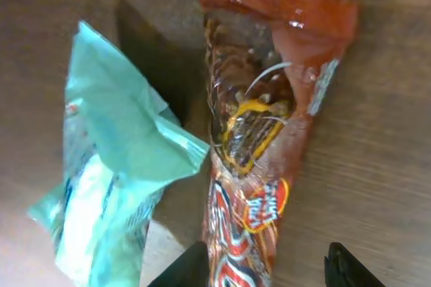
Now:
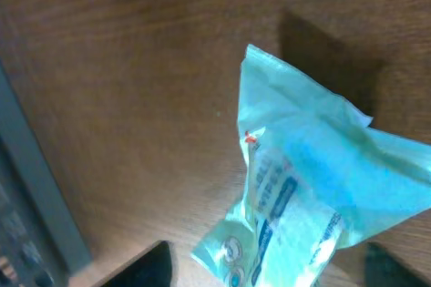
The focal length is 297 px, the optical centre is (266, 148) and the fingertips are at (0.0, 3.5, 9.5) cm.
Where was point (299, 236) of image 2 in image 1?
[90, 193]
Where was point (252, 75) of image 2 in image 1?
[84, 49]
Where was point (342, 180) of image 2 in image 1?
[128, 151]
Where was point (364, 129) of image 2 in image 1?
[154, 114]
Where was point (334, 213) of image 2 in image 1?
[114, 176]
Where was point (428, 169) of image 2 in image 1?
[189, 151]
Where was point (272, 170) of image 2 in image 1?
[80, 136]
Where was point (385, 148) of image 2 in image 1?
[164, 129]
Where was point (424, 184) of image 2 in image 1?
[184, 162]
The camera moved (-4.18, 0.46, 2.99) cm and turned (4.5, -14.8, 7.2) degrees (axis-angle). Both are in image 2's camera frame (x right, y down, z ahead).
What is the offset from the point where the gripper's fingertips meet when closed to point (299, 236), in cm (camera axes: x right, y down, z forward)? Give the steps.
Match in image 1: (90, 193)
Lens distortion: small
With the camera's turn undone = (90, 193) rotated by (-4.5, 14.8, -7.2) degrees = (187, 227)
Shift in x = 187 - 299 = -112 px
Pixels from centre = 187 - 266 = -79 px
Depth = (focal length · move right - pixels from centre · move ahead) / shift = (297 · (-4.18) - (-79) · 2.99) / (-112) = (-1241.46 - (-236.21)) / (-112) = -1005.25 / (-112) = 9.0 cm
Right of the camera = (x - centre x) · depth / focal length = (299 - 266) · 9.0 / 297 = 1.0 cm
Down from the camera = (y - centre y) · depth / focal length = (236 - 148) · 9.0 / 297 = 2.7 cm
From the fingertips = (right, down, depth) - fingertips = (1.0, 2.7, 9.0) - (0.0, 3.5, 9.5) = (1.0, -0.8, -0.5) cm
Between the fingers? yes
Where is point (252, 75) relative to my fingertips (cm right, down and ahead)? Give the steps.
Match in image 1: (84, 49)
Lens distortion: small
With the camera's turn undone = (84, 49) rotated by (-4.5, 14.8, -7.2) degrees = (171, 100)
Shift in x = 171 - 252 = -81 px
Pixels from centre = 171 - 266 = -95 px
Depth = (focal length · move right - pixels from centre · move ahead) / shift = (297 · (-4.18) - (-95) · 2.99) / (-81) = (-1241.46 - (-284.05)) / (-81) = -957.41 / (-81) = 11.8 cm
Right of the camera = (x - centre x) · depth / focal length = (252 - 266) · 11.8 / 297 = -0.6 cm
Down from the camera = (y - centre y) · depth / focal length = (75 - 148) · 11.8 / 297 = -2.9 cm
From the fingertips = (right, down, depth) - fingertips = (-0.6, -2.9, 11.8) - (0.0, 3.5, 9.5) = (-0.6, -6.4, 2.3) cm
Between the fingers? no
